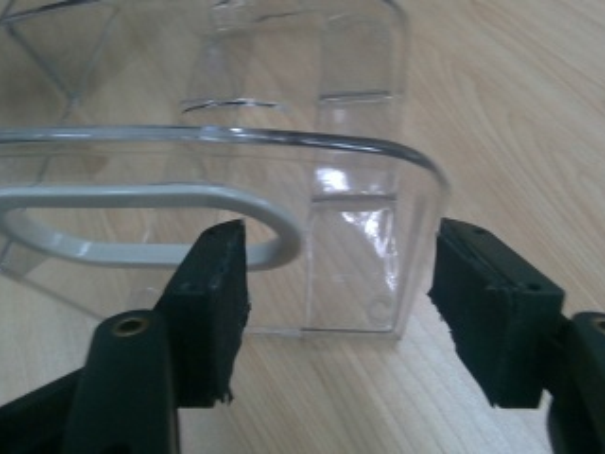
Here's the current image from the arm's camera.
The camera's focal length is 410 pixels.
line length point (233, 36) to point (554, 216) (inches): 10
point (490, 273)–point (322, 246) distance (inches): 6
Euclidean distance point (252, 80) to point (2, 301) (inches): 8
point (322, 246) depth (inches): 9
nearest to cam (point (252, 80)|point (490, 273)): point (490, 273)
point (2, 301) camera distance (inches): 9
point (233, 36) or point (541, 243) farther away: point (233, 36)
